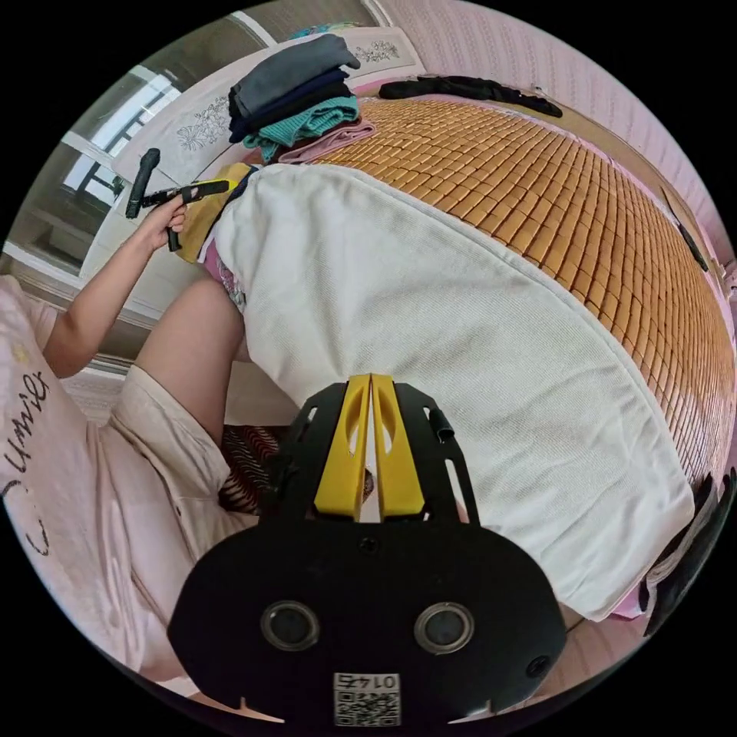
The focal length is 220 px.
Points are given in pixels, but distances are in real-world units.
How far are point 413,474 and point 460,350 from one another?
157 mm

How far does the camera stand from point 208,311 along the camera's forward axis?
0.331 meters

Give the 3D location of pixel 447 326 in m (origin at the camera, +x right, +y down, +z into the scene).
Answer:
(0.075, -0.049, 0.200)

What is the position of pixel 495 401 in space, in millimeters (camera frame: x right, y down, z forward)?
(119, 23, 183)

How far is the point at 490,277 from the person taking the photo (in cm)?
18.9

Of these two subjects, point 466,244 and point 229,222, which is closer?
point 466,244

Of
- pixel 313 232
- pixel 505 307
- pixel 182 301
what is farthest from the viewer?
pixel 182 301

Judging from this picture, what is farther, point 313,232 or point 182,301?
point 182,301

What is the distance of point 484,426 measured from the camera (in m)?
0.186

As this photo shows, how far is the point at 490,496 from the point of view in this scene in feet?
0.597

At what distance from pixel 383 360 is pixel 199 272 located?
57.8cm

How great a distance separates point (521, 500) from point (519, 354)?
0.151 m

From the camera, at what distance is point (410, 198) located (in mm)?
216

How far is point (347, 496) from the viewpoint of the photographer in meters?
0.061

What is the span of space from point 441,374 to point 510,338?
3.07 inches

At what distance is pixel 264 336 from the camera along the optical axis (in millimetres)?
243

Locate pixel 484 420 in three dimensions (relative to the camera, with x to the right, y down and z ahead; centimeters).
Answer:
(10.8, 4.2, 18.6)

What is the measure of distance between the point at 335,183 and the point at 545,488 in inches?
18.48

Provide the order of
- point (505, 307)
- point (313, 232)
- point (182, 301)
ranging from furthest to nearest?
point (182, 301) > point (313, 232) > point (505, 307)

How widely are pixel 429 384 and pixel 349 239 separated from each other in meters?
0.198

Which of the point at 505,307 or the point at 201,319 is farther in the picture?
the point at 201,319

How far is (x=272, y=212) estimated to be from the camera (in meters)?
0.270

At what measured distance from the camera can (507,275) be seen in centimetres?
18.3
